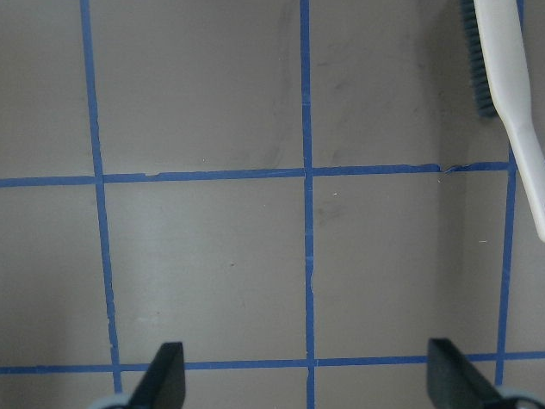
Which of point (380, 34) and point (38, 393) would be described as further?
point (38, 393)

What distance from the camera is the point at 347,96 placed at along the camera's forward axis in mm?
450

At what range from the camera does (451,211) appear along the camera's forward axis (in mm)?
468

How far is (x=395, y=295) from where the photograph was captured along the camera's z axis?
0.485 m

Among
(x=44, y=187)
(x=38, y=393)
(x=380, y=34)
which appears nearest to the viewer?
(x=380, y=34)

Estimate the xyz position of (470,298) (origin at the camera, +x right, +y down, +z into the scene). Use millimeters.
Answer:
(241, 114, 484)

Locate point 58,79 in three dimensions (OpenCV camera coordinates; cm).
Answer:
(-24.1, -14.1, 45.0)

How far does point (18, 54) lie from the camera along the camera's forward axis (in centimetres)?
44.6

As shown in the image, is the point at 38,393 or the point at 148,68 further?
the point at 38,393

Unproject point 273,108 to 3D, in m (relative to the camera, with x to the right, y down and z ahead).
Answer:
(0.001, -0.109, 0.453)

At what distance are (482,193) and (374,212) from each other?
12.7 cm

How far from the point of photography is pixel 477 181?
1.517ft

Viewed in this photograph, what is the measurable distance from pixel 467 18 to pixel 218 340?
0.470 metres

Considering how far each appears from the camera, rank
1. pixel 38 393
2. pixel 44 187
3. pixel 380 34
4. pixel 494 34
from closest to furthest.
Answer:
pixel 494 34 → pixel 380 34 → pixel 44 187 → pixel 38 393

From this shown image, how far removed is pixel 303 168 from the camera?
46.3 cm

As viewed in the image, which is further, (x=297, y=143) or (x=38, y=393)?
(x=38, y=393)

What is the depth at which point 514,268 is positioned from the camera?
47.8cm

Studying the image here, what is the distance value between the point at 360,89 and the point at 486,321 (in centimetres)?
32.2

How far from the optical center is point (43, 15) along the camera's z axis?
1.441ft

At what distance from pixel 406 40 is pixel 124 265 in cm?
41.6

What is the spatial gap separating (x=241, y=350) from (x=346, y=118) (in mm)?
309

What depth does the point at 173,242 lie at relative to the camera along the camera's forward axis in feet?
1.566

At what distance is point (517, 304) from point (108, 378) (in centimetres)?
51.6
